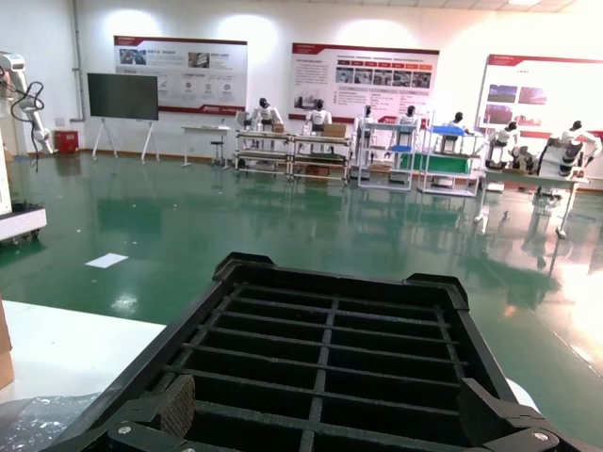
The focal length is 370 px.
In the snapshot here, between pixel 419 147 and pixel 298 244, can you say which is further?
pixel 419 147

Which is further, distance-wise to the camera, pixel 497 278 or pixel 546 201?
pixel 546 201

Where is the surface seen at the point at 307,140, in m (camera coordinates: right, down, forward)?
(0.064, -1.371, 5.780)

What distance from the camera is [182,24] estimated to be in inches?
241.84

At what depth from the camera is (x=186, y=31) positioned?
6.151 metres

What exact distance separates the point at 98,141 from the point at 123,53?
63.13 inches

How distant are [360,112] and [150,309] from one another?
5.068 m

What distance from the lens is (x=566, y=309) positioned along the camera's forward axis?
243.4cm

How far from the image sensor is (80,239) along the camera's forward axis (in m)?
3.023

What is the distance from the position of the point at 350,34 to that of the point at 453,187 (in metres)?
2.960

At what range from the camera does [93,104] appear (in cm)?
626.8

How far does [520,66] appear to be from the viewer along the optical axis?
557.3 centimetres

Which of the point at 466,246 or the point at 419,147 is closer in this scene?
the point at 466,246

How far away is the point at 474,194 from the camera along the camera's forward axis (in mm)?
5644

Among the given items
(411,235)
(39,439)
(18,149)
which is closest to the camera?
(39,439)

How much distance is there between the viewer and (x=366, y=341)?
433mm

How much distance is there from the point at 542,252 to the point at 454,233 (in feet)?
2.643

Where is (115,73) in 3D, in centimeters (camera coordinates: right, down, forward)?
(-319.9, -263.1, 621.9)

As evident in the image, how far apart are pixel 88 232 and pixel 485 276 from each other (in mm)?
3332

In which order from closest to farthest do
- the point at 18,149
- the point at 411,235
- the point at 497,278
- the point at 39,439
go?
the point at 39,439, the point at 497,278, the point at 411,235, the point at 18,149

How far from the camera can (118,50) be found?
6290 millimetres

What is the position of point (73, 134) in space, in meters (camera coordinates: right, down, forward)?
(-3.986, -1.639, 6.349)

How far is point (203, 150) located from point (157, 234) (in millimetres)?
3608
